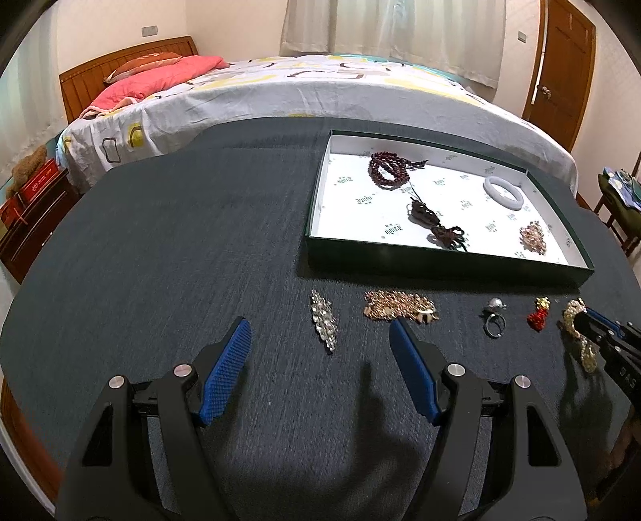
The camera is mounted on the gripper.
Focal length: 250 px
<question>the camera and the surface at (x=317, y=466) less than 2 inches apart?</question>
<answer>no</answer>
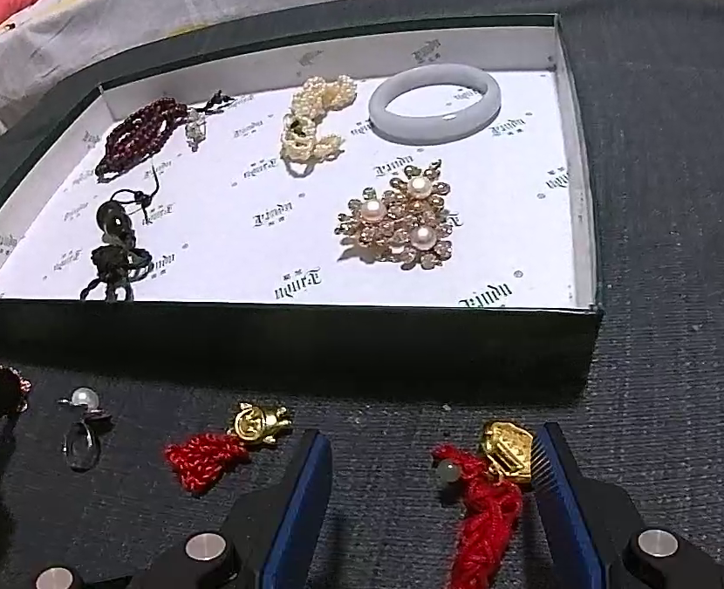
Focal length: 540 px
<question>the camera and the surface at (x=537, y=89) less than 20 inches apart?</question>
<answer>yes</answer>
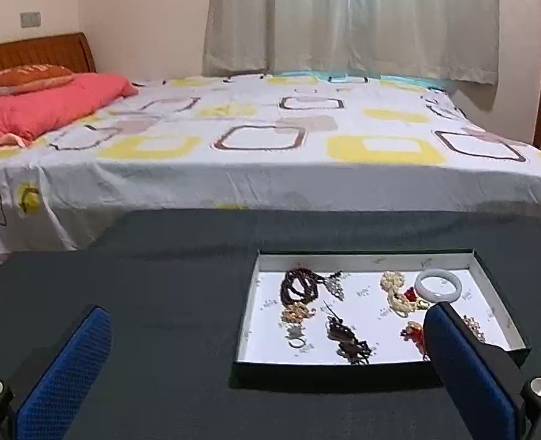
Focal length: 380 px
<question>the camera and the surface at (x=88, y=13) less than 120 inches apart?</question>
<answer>yes</answer>
